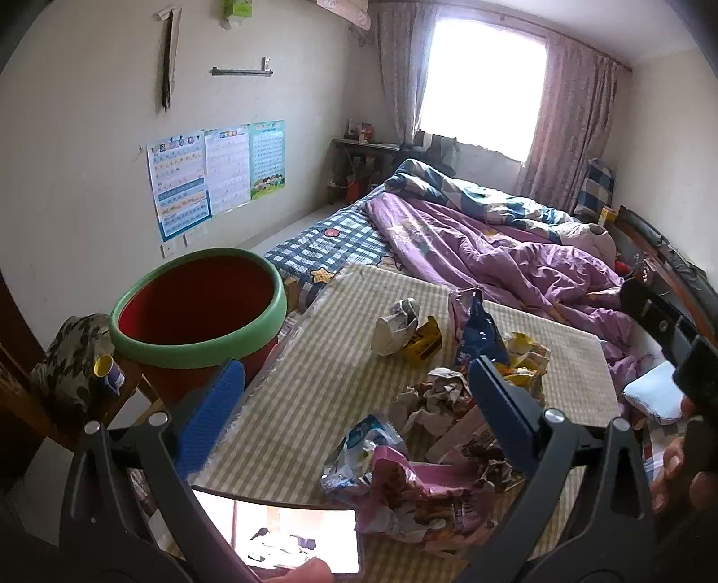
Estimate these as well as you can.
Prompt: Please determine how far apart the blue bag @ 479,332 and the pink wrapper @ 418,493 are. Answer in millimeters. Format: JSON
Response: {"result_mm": 195}

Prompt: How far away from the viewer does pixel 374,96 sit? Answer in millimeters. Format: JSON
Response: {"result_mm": 2495}

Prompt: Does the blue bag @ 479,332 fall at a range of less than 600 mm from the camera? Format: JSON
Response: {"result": true}

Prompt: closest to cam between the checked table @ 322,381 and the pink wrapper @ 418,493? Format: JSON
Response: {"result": "pink wrapper"}

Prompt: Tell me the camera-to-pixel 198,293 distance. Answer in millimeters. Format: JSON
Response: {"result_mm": 400}

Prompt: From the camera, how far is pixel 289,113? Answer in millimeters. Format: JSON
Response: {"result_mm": 1849}

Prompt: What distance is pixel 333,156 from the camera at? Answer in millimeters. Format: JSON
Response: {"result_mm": 2689}

